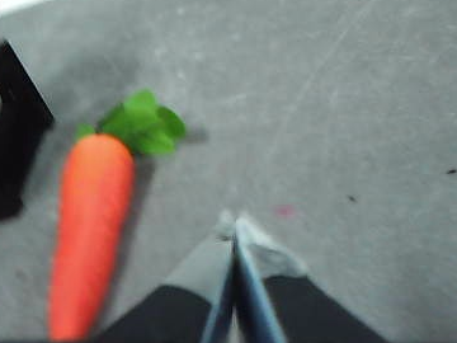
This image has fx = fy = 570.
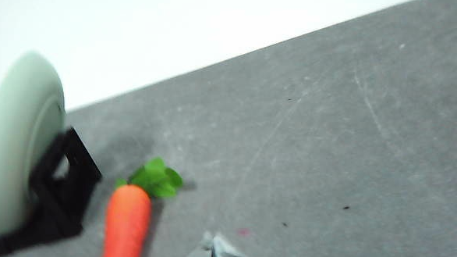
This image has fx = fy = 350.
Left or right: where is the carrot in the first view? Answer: left
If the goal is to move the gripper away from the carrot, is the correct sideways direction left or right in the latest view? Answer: right
